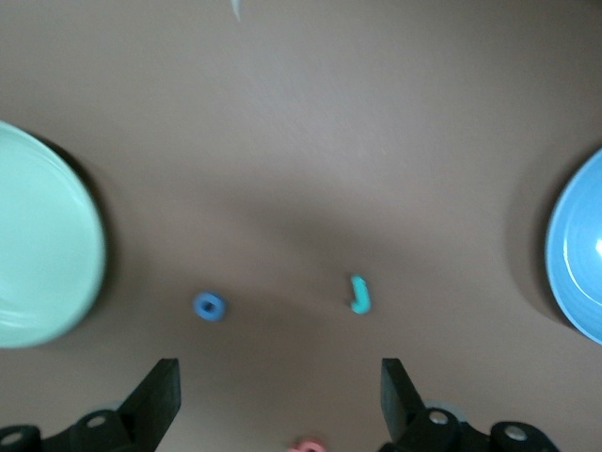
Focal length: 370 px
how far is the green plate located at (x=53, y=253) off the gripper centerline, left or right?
Left by 22.2 centimetres.
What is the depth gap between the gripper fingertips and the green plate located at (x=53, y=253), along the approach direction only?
17.2 centimetres.
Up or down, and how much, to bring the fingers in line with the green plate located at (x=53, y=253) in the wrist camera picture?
Up by 2.5 centimetres.
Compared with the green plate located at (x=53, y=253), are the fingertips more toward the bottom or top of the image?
Bottom.
